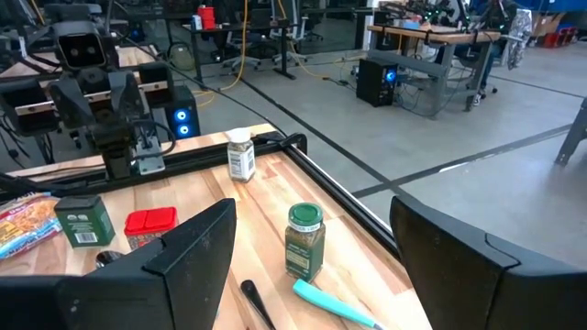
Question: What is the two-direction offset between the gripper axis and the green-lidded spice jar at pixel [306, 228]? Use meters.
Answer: Move the gripper 0.007m right and 0.151m down.

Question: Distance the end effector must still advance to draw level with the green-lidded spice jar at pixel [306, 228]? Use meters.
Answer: 0.224m more.

